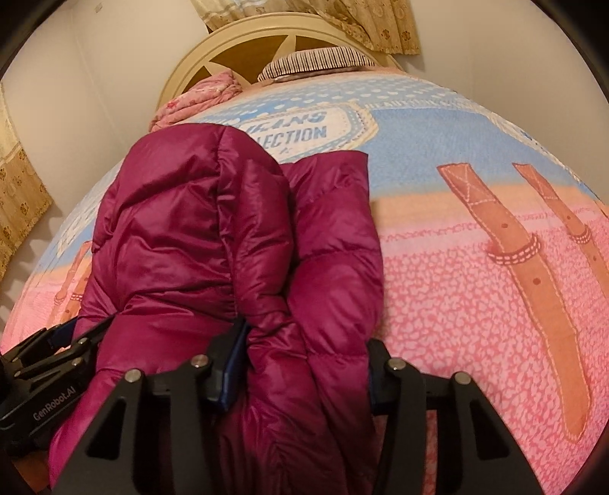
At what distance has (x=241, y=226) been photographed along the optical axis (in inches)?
4.28

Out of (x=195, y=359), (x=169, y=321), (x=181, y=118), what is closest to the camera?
(x=195, y=359)

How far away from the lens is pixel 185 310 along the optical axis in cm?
10.4

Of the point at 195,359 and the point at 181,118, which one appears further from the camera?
the point at 181,118

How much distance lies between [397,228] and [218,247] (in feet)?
0.409

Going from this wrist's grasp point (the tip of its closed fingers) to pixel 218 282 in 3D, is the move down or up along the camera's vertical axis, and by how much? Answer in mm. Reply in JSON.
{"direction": "up", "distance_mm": 25}

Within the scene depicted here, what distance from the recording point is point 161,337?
0.090 m

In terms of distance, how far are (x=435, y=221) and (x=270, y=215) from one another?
129 mm

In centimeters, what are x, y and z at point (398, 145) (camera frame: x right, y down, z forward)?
(12.7, -14.3, 24.7)

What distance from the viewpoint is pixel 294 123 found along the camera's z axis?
367mm

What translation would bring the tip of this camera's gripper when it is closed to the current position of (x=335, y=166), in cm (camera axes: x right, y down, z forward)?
(2.3, -9.4, 0.5)

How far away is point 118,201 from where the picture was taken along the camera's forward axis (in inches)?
4.56

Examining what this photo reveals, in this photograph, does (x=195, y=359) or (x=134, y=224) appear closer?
(x=195, y=359)

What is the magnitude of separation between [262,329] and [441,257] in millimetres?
121

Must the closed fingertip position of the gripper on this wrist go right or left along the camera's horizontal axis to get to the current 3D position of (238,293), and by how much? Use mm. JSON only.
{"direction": "left", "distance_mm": 27}

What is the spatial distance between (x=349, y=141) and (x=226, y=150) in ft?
0.701

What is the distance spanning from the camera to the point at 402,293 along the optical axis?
0.126 metres

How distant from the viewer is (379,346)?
0.282 feet

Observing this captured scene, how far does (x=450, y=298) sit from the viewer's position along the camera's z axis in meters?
0.114

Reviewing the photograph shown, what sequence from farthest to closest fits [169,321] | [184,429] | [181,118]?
[181,118] → [169,321] → [184,429]

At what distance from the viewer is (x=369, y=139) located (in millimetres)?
273

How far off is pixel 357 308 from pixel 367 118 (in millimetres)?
358

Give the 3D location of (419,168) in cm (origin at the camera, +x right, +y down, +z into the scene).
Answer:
(12.7, -9.5, 20.6)

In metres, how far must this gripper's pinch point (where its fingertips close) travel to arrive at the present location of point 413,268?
0.079

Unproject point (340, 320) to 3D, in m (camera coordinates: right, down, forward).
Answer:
(0.016, 0.023, 0.087)

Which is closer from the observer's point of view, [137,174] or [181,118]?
[137,174]

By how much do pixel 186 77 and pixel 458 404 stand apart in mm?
1988
